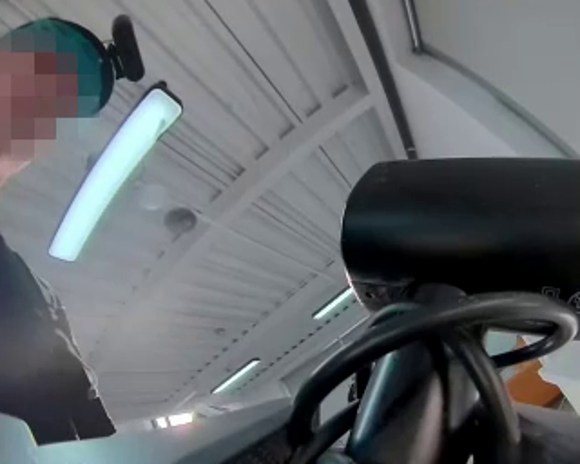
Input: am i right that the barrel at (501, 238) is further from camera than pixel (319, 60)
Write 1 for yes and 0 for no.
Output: 0
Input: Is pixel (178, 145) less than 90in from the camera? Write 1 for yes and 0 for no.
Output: 1
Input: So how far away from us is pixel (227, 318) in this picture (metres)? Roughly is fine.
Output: about 3.12m
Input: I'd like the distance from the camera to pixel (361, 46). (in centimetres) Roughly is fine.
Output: about 139cm
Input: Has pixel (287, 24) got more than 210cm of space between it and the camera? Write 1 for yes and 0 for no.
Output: 0
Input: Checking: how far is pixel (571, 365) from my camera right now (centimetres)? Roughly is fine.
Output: about 53cm
